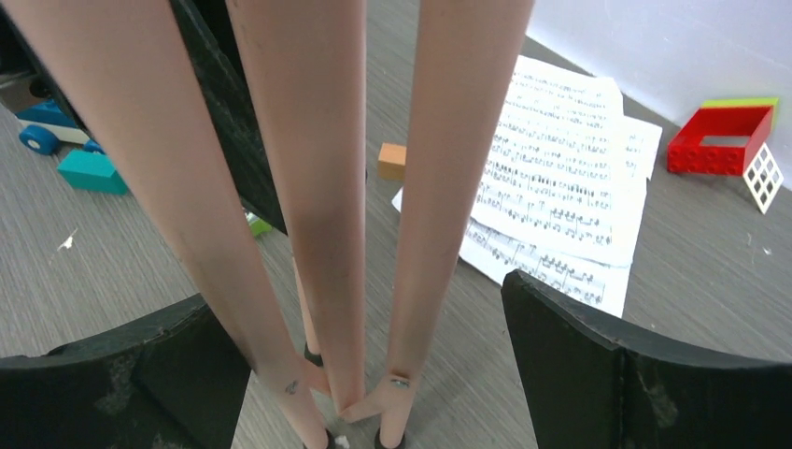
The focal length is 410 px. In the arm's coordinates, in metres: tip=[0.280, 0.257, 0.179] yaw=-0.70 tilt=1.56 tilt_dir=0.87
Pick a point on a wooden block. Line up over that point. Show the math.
Wooden block: pixel (391, 161)
Where the gripper would land: (366, 405)
Offset right in the image ≈ 0.015 m
Offset up in the image ≈ 0.210 m
Image right, in the arm's axes = (cos(yaw), sin(yaw)) = (cos(-0.70), sin(-0.70)) = (0.765, -0.644)
Image up, in the arm's axes = (-sin(yaw), cos(yaw)) = (0.644, 0.765)
Move = offset right × image right + offset up × image up = 0.015 × (0.765, -0.644) + 0.210 × (0.644, 0.765) = (0.147, 0.151) m
New position = tip + move = (0.280, 0.257) + (0.147, 0.151) = (0.427, 0.408) m
Distance to move = √(0.147² + 0.151²) = 0.211 m
Lined up to begin with (within 0.02 m)? 0.211 ≥ 0.02, so no
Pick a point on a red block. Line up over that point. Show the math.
Red block: pixel (702, 156)
Where the gripper would land: (366, 405)
Offset right in the image ≈ 0.325 m
Offset up in the image ≈ 0.228 m
Image right, in the arm's axes = (cos(yaw), sin(yaw)) = (cos(-0.70), sin(-0.70)) = (0.765, -0.644)
Image up, in the arm's axes = (-sin(yaw), cos(yaw)) = (0.644, 0.765)
Move = offset right × image right + offset up × image up = 0.325 × (0.765, -0.644) + 0.228 × (0.644, 0.765) = (0.395, -0.035) m
New position = tip + move = (0.280, 0.257) + (0.395, -0.035) = (0.675, 0.222) m
Distance to move = √(0.395² + (-0.035)²) = 0.397 m
Lined up to begin with (within 0.02 m)? 0.397 ≥ 0.02, so no
